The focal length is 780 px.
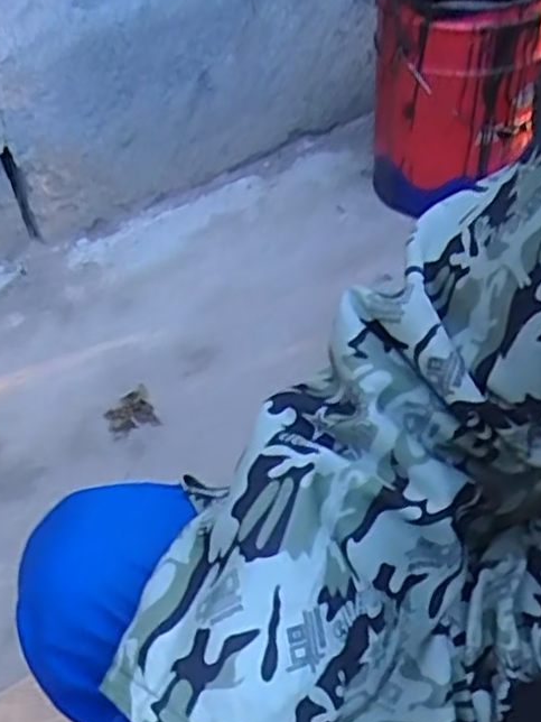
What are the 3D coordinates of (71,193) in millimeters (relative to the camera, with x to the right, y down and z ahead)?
(-347, -288, 1376)

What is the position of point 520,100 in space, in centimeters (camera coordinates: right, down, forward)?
(38.5, -39.9, 127.4)

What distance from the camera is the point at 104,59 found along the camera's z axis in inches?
51.95

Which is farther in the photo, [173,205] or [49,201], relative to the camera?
[173,205]

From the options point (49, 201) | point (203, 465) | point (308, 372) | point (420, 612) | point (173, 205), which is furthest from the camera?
point (173, 205)

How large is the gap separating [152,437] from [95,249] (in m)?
0.472

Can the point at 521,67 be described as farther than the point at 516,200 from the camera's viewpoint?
Yes

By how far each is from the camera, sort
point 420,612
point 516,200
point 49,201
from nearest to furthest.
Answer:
1. point 516,200
2. point 420,612
3. point 49,201

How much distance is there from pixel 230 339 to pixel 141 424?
0.679 ft

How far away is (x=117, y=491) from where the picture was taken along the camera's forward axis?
1.479ft

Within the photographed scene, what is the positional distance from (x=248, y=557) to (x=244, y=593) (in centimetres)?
1.6

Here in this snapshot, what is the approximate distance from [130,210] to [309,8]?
490 mm

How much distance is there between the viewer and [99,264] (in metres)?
1.385

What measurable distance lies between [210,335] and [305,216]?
0.411 metres

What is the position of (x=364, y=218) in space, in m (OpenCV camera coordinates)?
(0.168, -0.254, 1.447)

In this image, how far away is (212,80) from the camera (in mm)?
1459

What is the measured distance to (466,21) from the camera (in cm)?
116.2

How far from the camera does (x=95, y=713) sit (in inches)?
16.31

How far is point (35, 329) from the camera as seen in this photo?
4.190 ft

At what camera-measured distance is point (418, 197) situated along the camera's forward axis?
4.482 ft

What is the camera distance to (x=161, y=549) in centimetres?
41.0

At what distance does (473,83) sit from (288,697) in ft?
3.643
